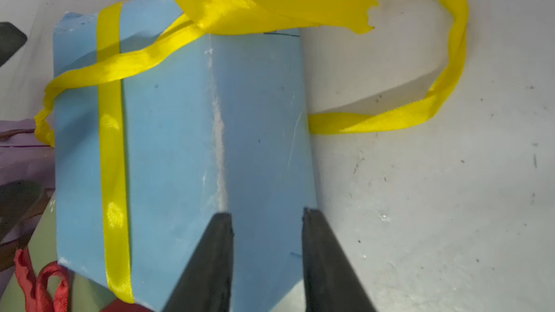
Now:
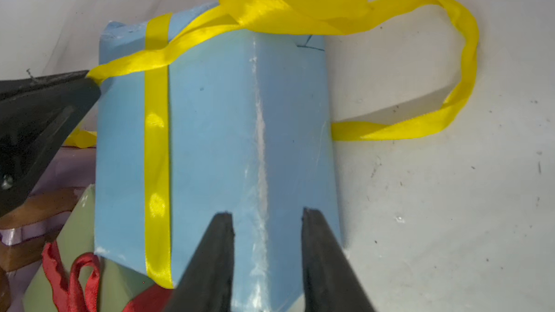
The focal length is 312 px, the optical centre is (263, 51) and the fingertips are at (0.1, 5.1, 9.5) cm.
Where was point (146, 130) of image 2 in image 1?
[101, 133]
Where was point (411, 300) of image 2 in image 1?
[396, 302]
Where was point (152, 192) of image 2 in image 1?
[109, 201]
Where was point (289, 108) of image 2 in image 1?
[254, 104]
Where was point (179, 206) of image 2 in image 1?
[137, 215]
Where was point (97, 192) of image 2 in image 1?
[58, 199]
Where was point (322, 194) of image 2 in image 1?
[298, 194]
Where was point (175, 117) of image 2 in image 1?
[130, 118]
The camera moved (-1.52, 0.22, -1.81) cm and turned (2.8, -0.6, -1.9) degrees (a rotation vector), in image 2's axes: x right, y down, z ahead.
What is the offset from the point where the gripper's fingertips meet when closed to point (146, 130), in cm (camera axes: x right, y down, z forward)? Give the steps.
Same point in image 1: (101, 133)
Lens distortion: small
Corrected for the turn = (101, 133) rotated by (-2.8, 0.6, 1.9) degrees = (100, 144)
Disparity in x = 100 - 146 = -46 px
Pixels from centre = 100 - 263 = -163 px
Depth = (focal length * move right - pixels from centre * move ahead) / disparity = (312 * (-1.52) - (-163) * (-1.81)) / (-46) = (-474.24 - 295.03) / (-46) = -769.27 / (-46) = 16.7 cm
Right of the camera ~ -6.3 cm
Down from the camera ~ 4.0 cm
From the fingertips = (right, down, depth) - fingertips = (-6.3, 4.0, 16.7) - (0.1, 5.1, 9.5) = (-6.4, -1.1, 7.2) cm
Would the fingertips close on that exact spot? no
